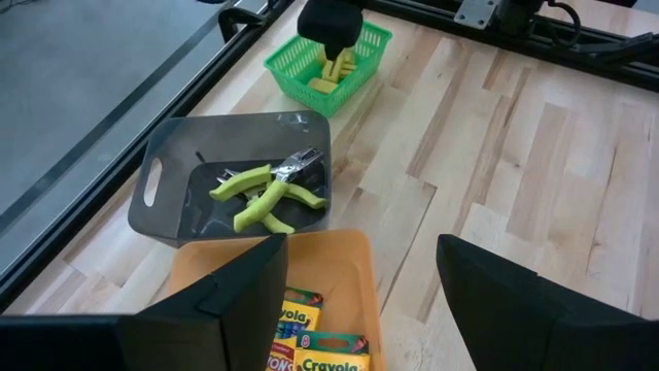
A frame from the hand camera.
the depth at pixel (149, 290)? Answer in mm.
351 millimetres
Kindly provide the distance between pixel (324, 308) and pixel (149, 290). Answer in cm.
18.7 centimetres
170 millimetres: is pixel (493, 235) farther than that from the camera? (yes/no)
yes
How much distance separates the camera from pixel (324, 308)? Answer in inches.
13.2 inches
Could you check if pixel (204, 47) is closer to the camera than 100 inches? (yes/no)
yes
